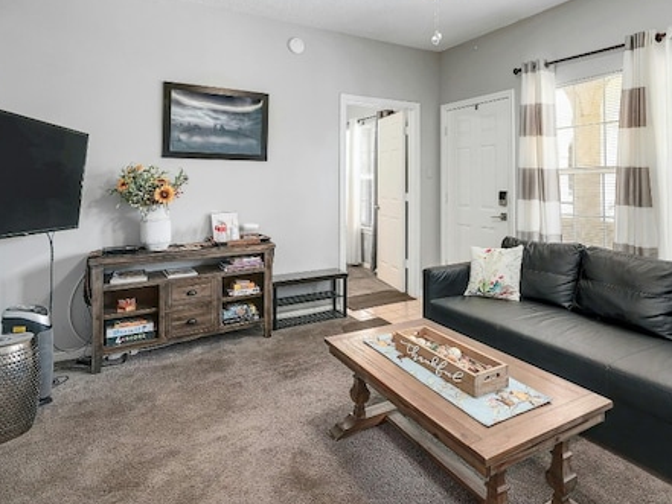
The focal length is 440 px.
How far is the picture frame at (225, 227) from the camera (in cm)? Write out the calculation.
Edges: (224, 212), (224, 243)
Real size ≈ 25.5 cm
Size in the image = 243 - 212 = 31 px
Depth = focal length × real size / size in the image = 440 × 25.5 / 31 = 361.9 cm
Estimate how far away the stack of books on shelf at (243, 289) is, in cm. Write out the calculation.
Edges: (226, 290), (260, 288)
Real size ≈ 27.2 cm
Size in the image = √((260 - 226)² + (290 - 288)²) = 34 px
Depth = focal length × real size / size in the image = 440 × 27.2 / 34 = 352.0 cm
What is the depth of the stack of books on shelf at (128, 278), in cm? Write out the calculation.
Edges: (109, 279), (147, 276)
Real size ≈ 27.5 cm
Size in the image = √((147 - 109)² + (279 - 276)²) = 38 px
Depth = focal length × real size / size in the image = 440 × 27.5 / 38 = 318.4 cm
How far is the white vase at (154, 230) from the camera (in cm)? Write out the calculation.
Edges: (157, 206), (157, 250)
Real size ≈ 32.6 cm
Size in the image = 250 - 206 = 44 px
Depth = focal length × real size / size in the image = 440 × 32.6 / 44 = 326.0 cm
